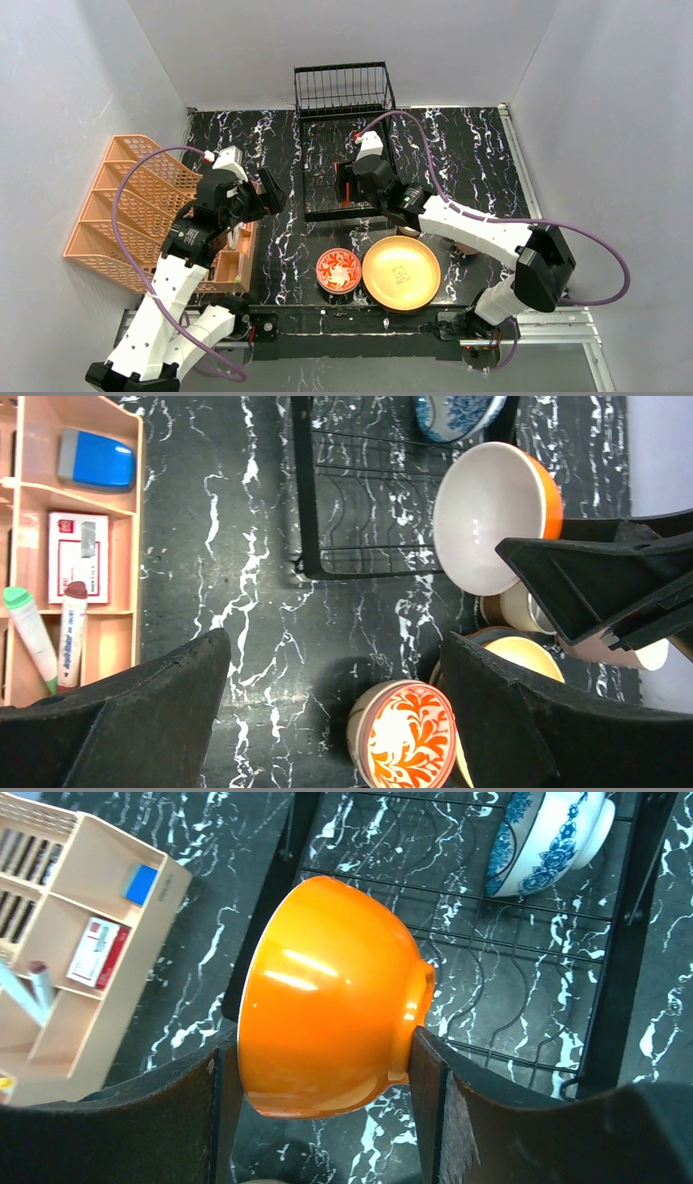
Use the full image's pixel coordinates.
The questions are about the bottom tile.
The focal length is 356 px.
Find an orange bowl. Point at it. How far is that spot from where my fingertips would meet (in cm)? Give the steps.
Where the fingertips would meet: pixel (328, 1033), depth ~ 14.9 cm
Orange bowl: pixel (326, 997), depth ~ 12.2 cm
Forward = object depth - fingertip depth = 12.2 - 14.9 = -2.7 cm
Right of the fingertips ~ 0.1 cm
Down from the fingertips ~ -1.6 cm
Distance = sqrt(forward**2 + right**2 + down**2) = sqrt((-2.7)**2 + 0.1**2 + (-1.6)**2) = 3.1 cm
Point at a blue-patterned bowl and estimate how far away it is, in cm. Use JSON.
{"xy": [543, 832], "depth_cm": 21.8}
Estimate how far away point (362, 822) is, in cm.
36.9
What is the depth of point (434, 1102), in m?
0.101
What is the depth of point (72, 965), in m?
0.363
